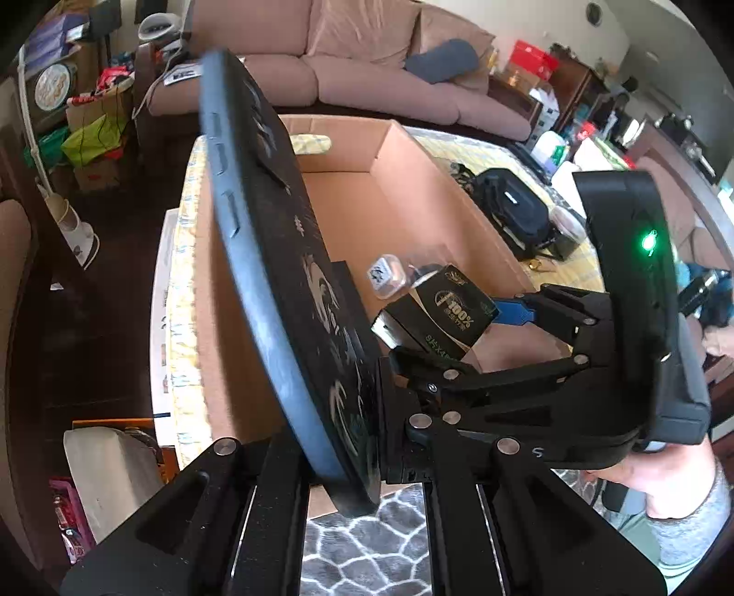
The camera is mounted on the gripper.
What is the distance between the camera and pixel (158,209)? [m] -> 0.77 m
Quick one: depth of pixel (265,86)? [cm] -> 70 cm
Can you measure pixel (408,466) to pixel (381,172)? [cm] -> 37 cm
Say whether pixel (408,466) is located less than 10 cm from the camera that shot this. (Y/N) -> Y
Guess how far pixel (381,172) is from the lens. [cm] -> 36 cm
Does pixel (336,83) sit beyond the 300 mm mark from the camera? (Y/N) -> Y
